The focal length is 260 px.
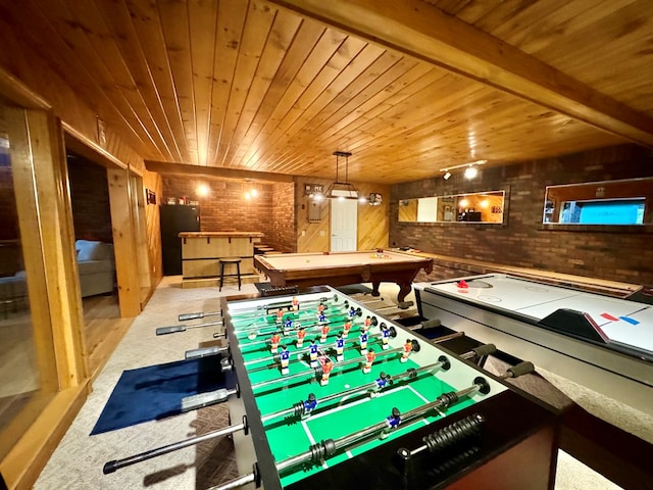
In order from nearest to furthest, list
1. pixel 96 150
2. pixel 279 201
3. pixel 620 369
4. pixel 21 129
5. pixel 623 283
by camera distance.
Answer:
pixel 620 369 < pixel 21 129 < pixel 96 150 < pixel 623 283 < pixel 279 201

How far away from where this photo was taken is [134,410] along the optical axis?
1.90 meters

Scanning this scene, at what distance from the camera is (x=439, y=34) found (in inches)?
52.8

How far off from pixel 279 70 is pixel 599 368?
2536 mm

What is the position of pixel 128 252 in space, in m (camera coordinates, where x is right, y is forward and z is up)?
(-2.58, 3.44, -0.10)

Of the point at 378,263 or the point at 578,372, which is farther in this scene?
the point at 378,263

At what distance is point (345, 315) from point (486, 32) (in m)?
1.89

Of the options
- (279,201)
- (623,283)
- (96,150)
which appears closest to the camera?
(96,150)

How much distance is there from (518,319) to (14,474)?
2865 millimetres

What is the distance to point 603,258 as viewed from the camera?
11.7ft

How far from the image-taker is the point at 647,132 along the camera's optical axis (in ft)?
8.18

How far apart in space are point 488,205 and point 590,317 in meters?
4.63

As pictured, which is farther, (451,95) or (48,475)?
(451,95)

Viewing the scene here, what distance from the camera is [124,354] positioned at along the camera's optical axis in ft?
8.72

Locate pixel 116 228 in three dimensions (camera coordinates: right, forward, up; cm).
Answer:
(-268, 338, 22)

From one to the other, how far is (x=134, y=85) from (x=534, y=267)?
5620mm

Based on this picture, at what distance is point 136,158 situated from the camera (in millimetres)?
4023

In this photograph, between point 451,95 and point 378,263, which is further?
point 378,263

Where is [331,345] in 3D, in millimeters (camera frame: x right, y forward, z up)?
(25, 1444, -550)

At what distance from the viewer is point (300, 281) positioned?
3393 mm

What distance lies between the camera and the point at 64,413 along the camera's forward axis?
5.62 feet

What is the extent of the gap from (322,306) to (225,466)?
3.49ft

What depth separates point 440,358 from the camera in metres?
1.20
